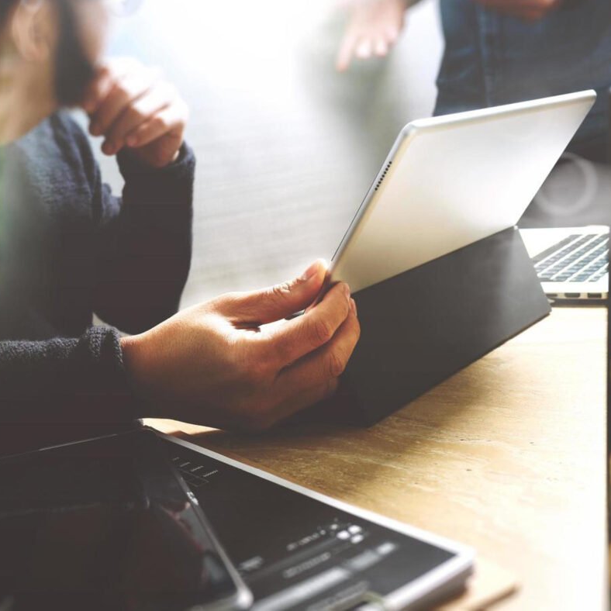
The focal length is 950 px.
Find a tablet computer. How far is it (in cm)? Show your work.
Pixel: (455, 185)
Opposite edges: (329, 277), (594, 91)
Size in pixels = sqrt((594 - 329)**2 + (277 - 91)**2) = 324 px
Actual size ~ 20.6 cm
Depth = focal length * actual size / size in pixels = 950 * 20.6 / 324 = 60.4 cm
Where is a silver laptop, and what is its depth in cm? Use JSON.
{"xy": [589, 246], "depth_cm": 90.8}
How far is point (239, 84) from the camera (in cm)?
113.8
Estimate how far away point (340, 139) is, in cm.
126.2
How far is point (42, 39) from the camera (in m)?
0.943
